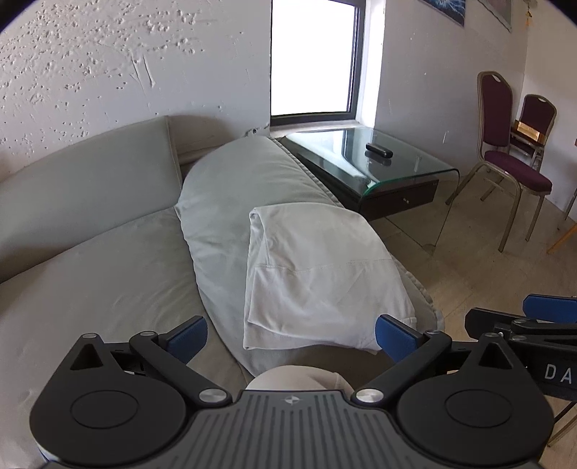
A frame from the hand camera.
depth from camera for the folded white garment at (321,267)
38.8 cm
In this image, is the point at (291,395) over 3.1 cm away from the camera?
yes
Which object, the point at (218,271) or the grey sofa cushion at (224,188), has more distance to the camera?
the grey sofa cushion at (224,188)
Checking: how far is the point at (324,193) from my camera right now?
56.8 cm
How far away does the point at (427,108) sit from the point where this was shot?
111.4 cm
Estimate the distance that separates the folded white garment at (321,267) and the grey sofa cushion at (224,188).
34.0 cm
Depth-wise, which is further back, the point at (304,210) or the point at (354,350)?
the point at (304,210)
